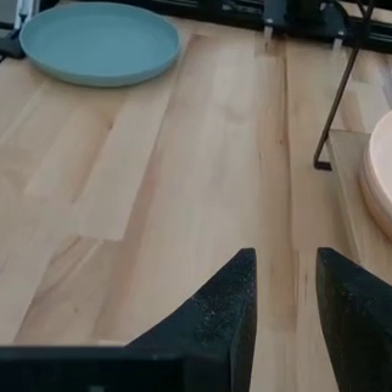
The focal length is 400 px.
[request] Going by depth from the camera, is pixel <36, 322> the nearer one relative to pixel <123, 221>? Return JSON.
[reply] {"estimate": true}
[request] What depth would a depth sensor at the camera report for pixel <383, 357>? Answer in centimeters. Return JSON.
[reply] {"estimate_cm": 6.0}
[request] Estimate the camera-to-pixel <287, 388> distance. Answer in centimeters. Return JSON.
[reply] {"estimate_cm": 24.9}
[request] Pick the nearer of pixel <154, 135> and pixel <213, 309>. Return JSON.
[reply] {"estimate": "pixel <213, 309>"}
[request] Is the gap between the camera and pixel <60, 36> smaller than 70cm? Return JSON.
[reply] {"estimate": true}
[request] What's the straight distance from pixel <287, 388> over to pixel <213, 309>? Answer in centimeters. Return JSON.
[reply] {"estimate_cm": 21.5}
